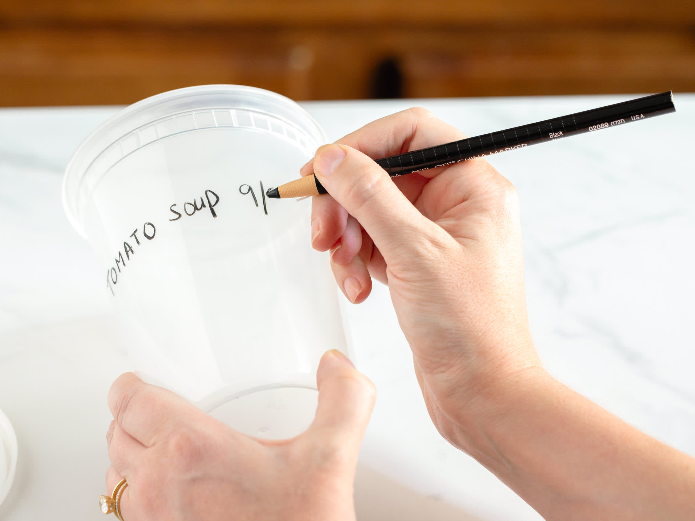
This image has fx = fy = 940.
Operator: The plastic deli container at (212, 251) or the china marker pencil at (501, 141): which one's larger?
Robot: the china marker pencil
